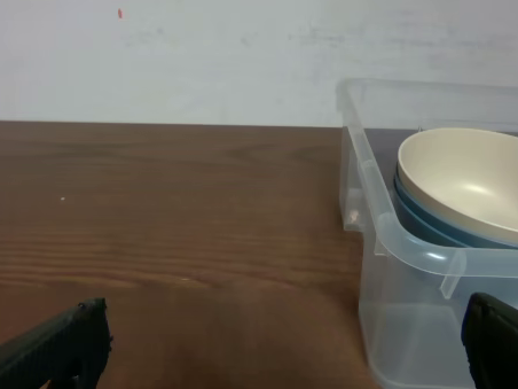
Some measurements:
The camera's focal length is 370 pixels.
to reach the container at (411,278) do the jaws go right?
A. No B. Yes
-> B.
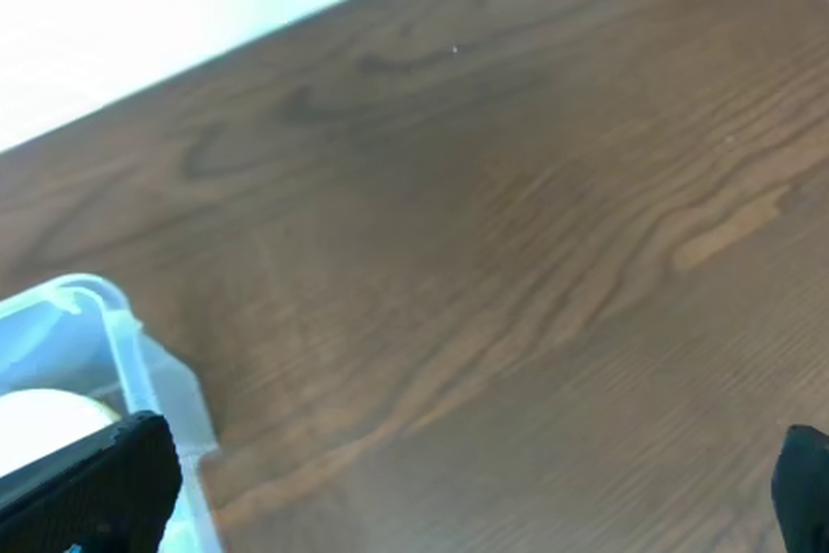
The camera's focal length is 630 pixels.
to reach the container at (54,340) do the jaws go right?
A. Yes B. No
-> B.
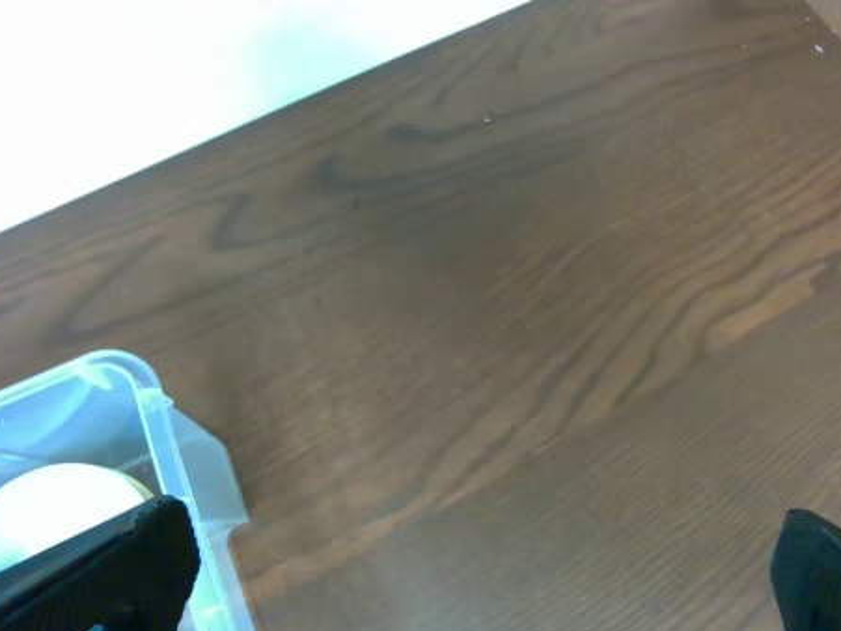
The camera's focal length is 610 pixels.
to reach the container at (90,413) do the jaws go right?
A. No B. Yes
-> A.
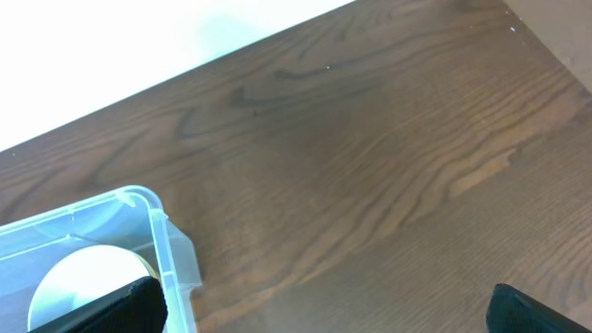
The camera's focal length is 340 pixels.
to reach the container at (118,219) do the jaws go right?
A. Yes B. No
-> B.
